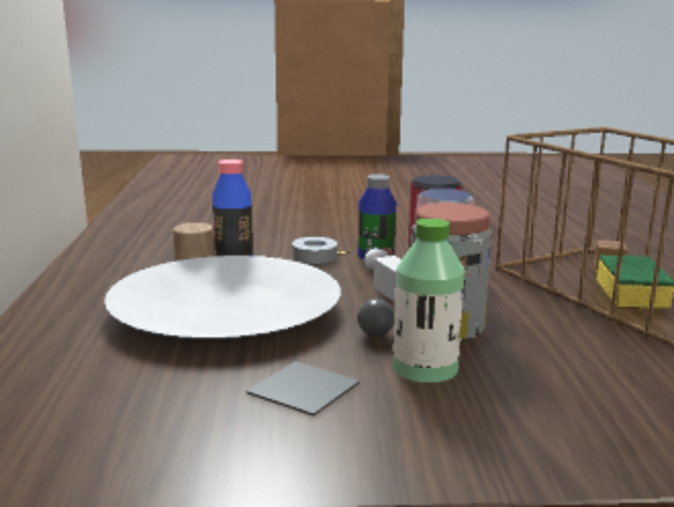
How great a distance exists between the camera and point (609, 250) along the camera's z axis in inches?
39.60

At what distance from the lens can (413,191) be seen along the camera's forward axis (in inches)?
38.60

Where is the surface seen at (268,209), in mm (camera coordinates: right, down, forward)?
(-116, -74, 1325)

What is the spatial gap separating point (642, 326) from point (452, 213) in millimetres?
260

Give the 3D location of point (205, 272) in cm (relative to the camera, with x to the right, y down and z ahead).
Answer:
(-16.4, 2.5, 96.9)

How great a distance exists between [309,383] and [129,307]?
0.255 m

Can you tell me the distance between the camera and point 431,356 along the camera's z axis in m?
0.707

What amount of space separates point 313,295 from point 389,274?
0.309 ft

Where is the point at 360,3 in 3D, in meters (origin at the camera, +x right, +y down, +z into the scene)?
(0.053, -0.549, 1.735)

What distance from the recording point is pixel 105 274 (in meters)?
0.998

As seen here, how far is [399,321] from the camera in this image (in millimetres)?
716

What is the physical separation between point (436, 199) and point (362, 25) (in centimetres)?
97.0

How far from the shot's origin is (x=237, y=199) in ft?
3.265

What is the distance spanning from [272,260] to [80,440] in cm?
41.4

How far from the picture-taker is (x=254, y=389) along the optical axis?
2.278ft

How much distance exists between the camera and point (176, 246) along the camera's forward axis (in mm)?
998

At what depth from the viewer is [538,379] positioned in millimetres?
722
